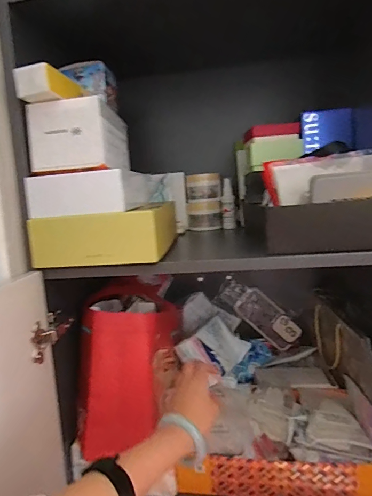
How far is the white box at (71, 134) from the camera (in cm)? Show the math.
Edge pixels: (27, 134), (127, 134)
True size: about 17.7 cm
Size in pixels = 127 - 27 = 100 px
Focal length: about 360 px
Depth = focal length * true size / size in pixels = 360 * 17.7 / 100 = 63.7 cm
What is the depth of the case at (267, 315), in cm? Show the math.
Edge pixels: (240, 296), (295, 342)
True size: about 18.7 cm
Size in pixels = sqrt((295 - 240)^2 + (342 - 296)^2) = 72 px
Depth = focal length * true size / size in pixels = 360 * 18.7 / 72 = 93.5 cm
